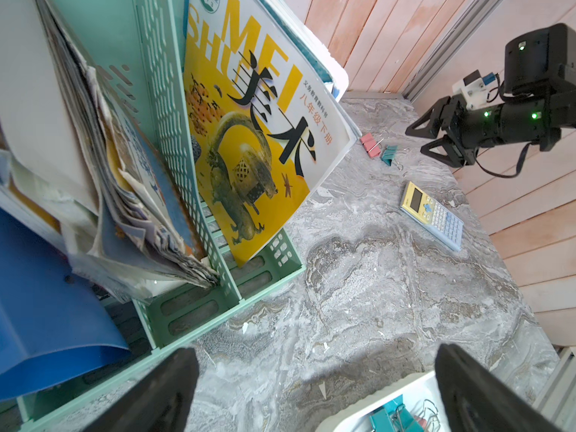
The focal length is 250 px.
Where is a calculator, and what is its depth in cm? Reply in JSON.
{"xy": [444, 225], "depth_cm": 55.8}
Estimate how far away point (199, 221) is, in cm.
29.6
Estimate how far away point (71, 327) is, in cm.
12.6
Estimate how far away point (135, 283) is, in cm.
20.6
